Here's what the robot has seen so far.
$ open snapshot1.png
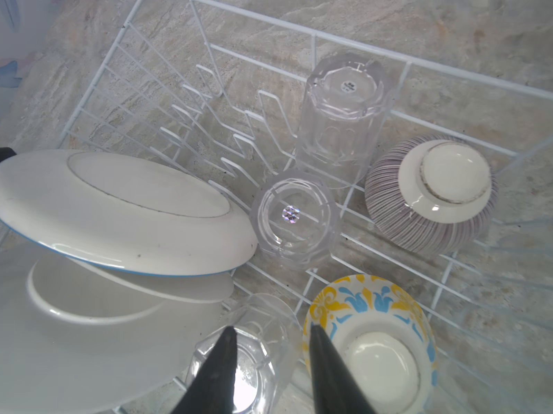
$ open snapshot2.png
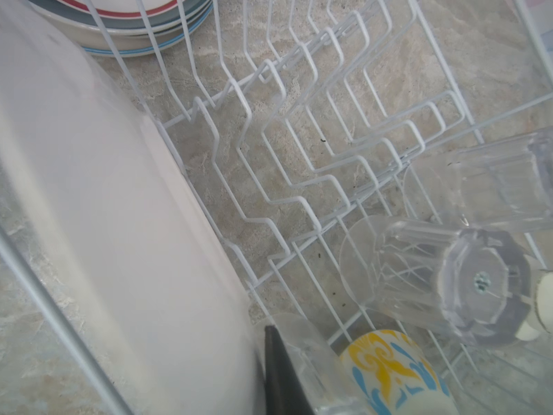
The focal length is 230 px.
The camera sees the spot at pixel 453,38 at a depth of thirty-three centimetres.
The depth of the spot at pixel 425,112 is thirty-one centimetres.
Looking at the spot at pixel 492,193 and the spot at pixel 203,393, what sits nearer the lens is the spot at pixel 203,393.
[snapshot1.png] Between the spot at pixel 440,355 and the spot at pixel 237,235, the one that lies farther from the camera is the spot at pixel 440,355.
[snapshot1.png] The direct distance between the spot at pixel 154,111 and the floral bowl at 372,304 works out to thirty-nine centimetres.
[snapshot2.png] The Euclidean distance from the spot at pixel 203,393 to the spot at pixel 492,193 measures twenty-three centimetres.
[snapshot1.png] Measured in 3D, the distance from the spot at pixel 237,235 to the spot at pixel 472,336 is twenty-four centimetres.
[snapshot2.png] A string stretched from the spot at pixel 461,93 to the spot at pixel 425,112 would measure seven centimetres.
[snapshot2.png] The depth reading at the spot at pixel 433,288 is fifteen centimetres.
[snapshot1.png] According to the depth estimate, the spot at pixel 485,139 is twenty-six centimetres from the camera.
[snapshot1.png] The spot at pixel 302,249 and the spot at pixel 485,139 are twenty-six centimetres apart.
